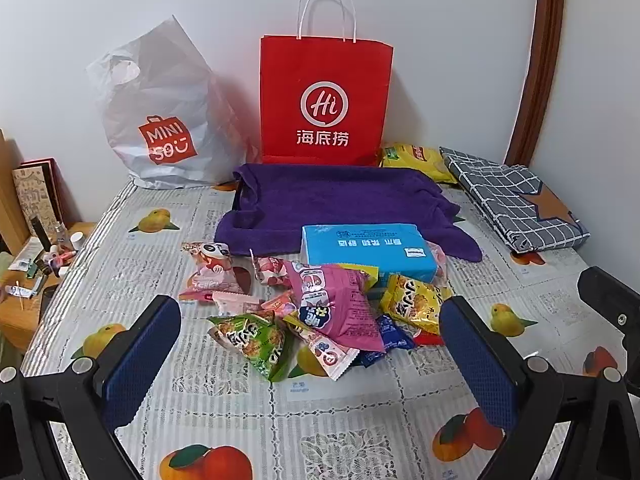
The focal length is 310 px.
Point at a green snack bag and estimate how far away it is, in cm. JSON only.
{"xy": [252, 334], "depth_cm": 26.6}
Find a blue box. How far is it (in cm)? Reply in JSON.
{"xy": [390, 247], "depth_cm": 36.1}
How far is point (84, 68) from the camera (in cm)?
51.8
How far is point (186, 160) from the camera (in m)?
0.521
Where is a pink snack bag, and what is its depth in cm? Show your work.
Location: (328, 292)
Edge pixels: (298, 314), (365, 298)
Size in pixels = sqrt((365 - 298)^2 + (314 - 298)^2) = 69 px
Physical size: about 6.7 cm
Depth = focal length * physical size / size in pixels = 310 * 6.7 / 69 = 30.1 cm
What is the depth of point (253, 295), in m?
0.368
